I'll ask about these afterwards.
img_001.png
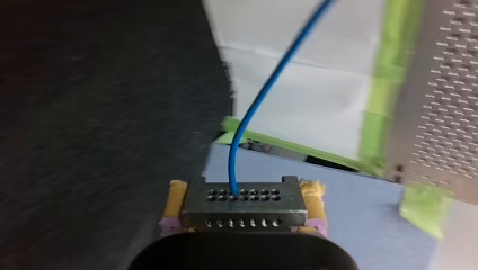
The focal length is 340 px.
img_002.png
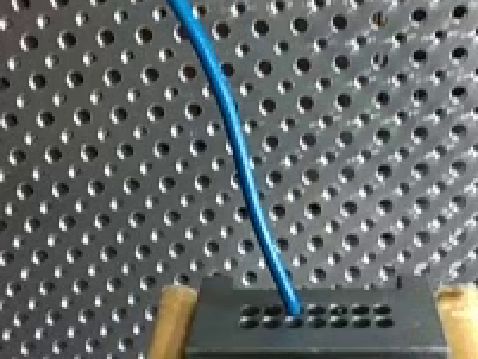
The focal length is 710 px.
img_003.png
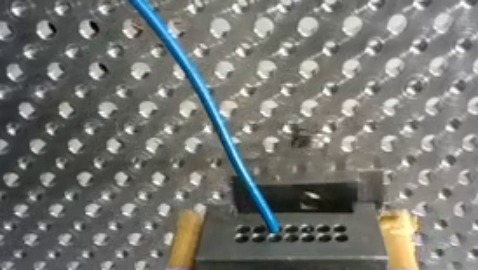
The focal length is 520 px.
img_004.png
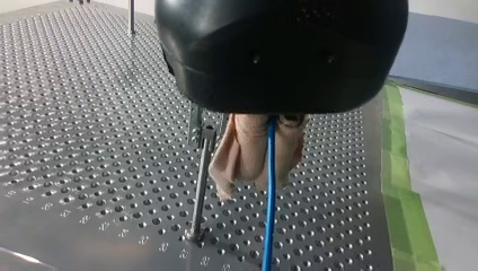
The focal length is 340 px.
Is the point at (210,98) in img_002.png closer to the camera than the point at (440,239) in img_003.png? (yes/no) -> No.
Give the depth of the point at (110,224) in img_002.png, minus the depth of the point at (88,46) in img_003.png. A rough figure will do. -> 5 inches.
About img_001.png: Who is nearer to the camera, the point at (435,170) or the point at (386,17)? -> The point at (386,17).
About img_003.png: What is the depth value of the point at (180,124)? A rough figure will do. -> Approximately 12 inches.
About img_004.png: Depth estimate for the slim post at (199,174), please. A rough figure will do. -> Approximately 11 inches.
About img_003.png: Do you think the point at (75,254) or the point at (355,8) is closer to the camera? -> The point at (355,8).
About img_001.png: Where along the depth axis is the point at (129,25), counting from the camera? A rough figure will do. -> Approximately 20 inches.
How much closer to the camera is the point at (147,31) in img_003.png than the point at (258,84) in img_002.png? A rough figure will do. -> 4 inches.
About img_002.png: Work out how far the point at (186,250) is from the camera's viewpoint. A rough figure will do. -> Approximately 16 inches.
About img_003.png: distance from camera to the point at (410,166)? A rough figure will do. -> Approximately 11 inches.
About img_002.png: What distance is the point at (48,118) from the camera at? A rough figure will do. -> Approximately 16 inches.
